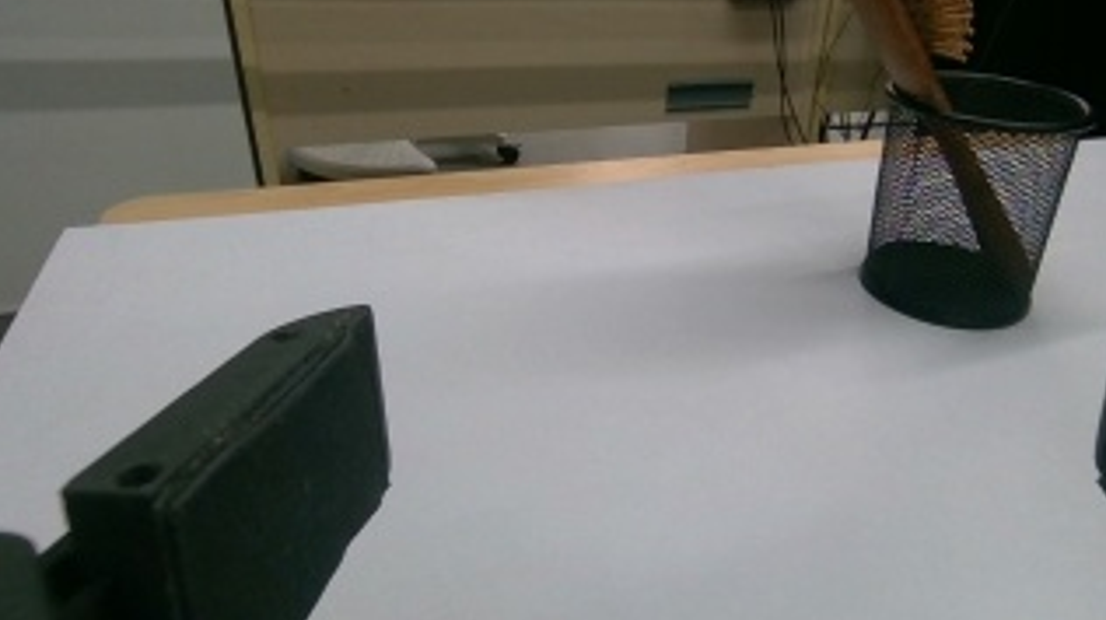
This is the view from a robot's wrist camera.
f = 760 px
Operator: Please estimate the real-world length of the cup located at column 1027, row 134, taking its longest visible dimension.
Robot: 12.3 centimetres
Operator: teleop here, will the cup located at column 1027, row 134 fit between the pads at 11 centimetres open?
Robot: Yep
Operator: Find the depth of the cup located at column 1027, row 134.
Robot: 30.5 centimetres
